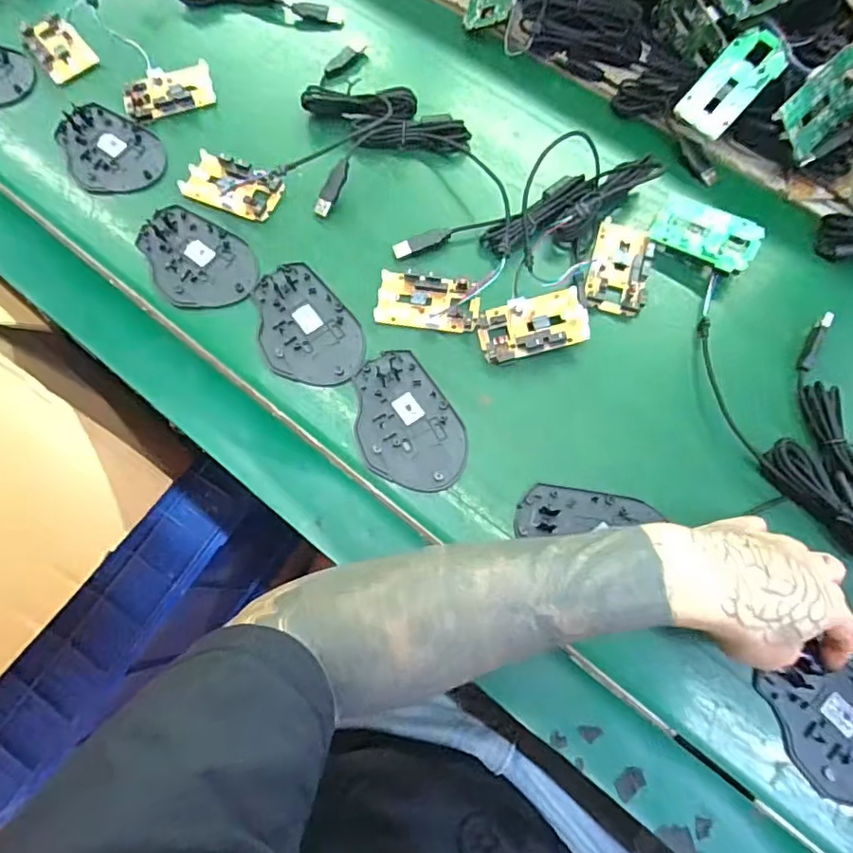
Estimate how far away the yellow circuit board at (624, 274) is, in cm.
44.8
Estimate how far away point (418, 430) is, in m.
0.406
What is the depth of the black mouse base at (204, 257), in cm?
45.7
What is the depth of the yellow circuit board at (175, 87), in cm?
51.2
